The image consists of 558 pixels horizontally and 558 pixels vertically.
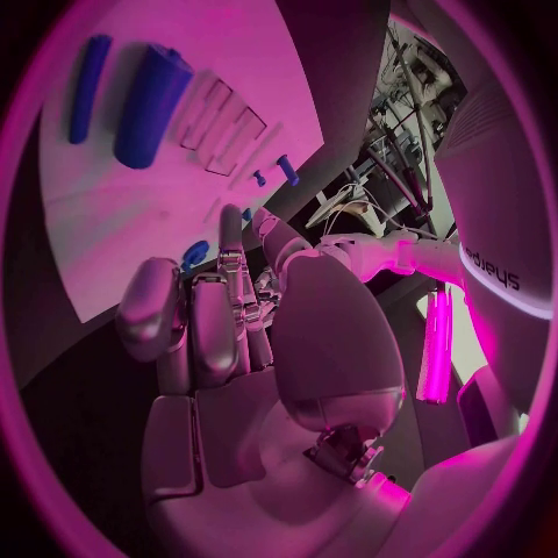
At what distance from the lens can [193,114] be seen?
0.088 meters

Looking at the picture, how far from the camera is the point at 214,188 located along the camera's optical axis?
199 mm

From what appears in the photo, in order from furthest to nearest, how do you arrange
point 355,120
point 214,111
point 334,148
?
point 334,148 → point 355,120 → point 214,111

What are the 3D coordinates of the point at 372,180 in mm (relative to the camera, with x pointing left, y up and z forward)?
(-966, 768, 1255)

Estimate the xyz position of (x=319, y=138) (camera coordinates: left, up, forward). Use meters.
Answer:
(-0.088, 0.220, 0.256)

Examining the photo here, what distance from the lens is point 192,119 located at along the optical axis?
0.090 metres

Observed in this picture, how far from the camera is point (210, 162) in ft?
0.439

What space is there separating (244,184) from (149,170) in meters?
0.152

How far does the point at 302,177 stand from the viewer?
0.388m

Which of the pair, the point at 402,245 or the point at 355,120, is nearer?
the point at 355,120

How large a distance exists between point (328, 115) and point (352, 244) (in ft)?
0.806

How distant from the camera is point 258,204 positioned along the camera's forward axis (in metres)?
0.346

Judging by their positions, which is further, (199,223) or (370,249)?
(370,249)

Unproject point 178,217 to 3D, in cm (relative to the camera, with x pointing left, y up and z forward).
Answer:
(13.7, 6.9, 19.3)

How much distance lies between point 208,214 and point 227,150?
124 millimetres

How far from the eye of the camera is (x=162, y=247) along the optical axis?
21.4cm

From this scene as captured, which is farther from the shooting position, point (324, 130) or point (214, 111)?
point (324, 130)

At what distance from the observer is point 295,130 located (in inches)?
7.66

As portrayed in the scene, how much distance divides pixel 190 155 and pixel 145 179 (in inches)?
1.90

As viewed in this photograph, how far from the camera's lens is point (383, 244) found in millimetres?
381

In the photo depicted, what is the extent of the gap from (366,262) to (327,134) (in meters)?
0.260

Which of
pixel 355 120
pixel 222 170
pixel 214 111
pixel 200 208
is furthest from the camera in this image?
pixel 355 120

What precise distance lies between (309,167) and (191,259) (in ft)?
1.108
